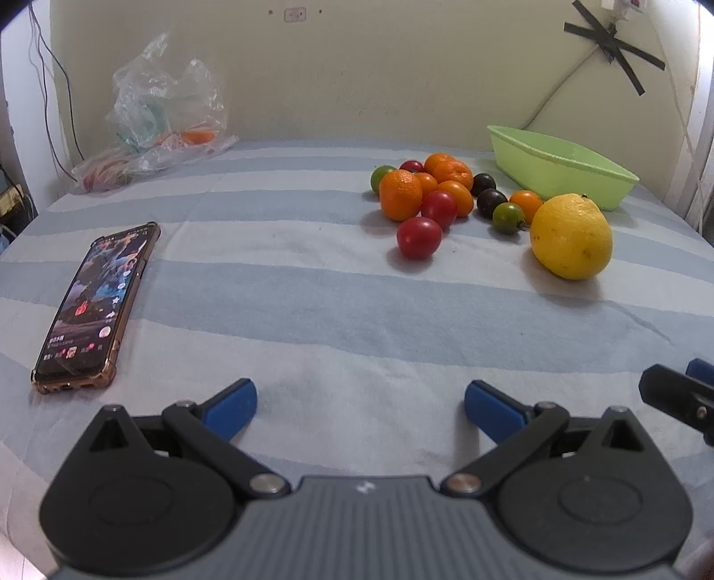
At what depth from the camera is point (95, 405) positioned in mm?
132

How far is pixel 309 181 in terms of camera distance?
323mm

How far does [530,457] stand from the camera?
67mm

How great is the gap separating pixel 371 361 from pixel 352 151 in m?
0.34

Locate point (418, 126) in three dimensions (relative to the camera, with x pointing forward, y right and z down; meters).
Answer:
(0.460, 0.082, -0.282)

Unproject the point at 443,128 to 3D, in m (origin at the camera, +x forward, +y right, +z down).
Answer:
(0.459, 0.121, -0.281)

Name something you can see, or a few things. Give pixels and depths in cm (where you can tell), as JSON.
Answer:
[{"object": "large yellow citrus fruit", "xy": [571, 237], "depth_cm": 18.3}, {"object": "phone", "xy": [96, 301], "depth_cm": 17.8}, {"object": "light green tub", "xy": [562, 165], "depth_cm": 26.8}, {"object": "clear plastic bag", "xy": [163, 121]}]

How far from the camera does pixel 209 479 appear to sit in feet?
0.18

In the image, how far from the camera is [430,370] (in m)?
0.16

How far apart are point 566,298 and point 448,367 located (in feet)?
0.36

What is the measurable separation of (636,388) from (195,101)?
0.62m

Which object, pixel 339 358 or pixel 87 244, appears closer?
pixel 339 358

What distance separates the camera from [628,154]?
42.2cm

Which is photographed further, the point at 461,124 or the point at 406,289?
the point at 461,124

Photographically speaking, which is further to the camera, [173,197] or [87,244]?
[173,197]

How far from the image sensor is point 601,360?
0.527 ft

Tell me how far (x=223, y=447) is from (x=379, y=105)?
0.51 metres

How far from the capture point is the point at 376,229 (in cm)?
25.0
